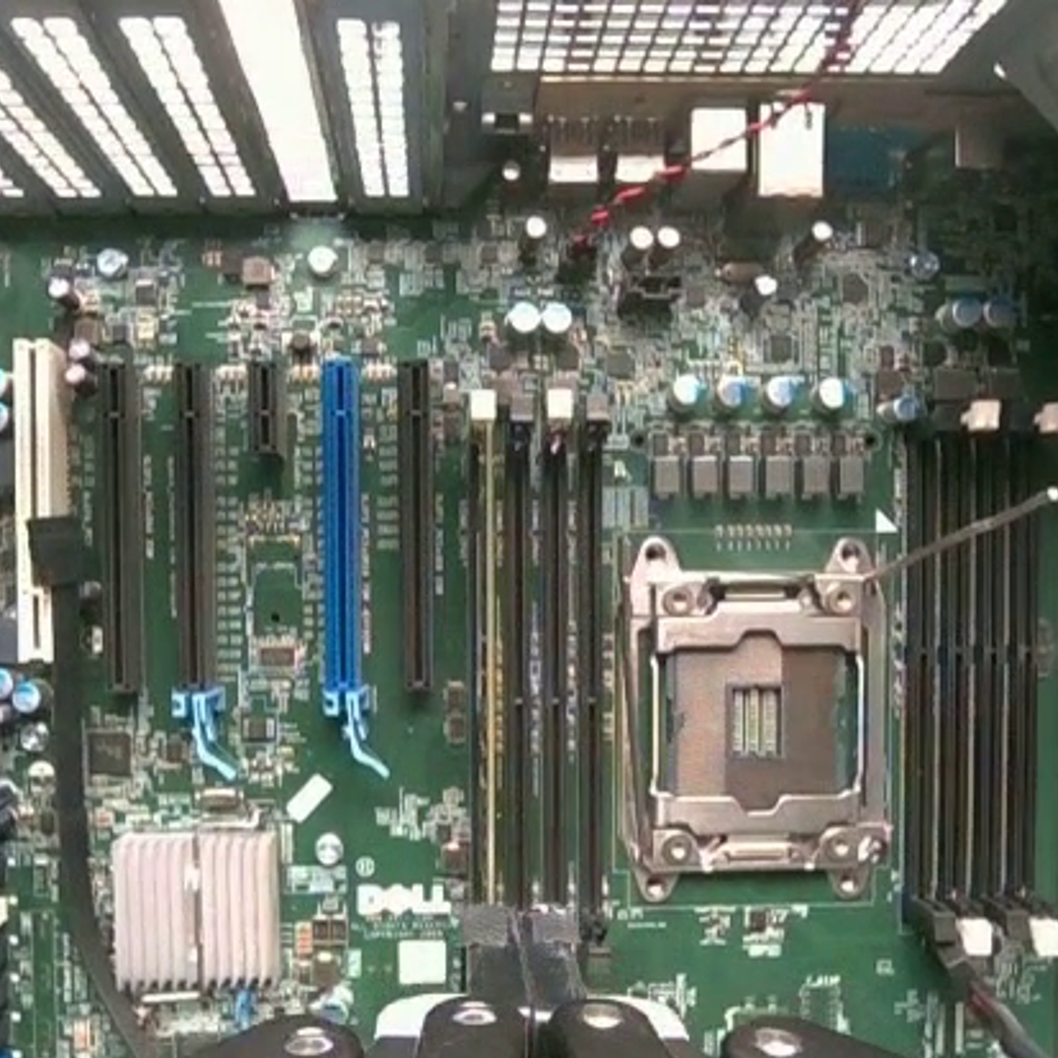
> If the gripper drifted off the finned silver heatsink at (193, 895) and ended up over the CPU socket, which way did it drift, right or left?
right
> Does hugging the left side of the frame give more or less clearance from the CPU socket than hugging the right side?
more
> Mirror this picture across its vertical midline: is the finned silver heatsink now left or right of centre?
right
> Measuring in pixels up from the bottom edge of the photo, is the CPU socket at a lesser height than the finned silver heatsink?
no
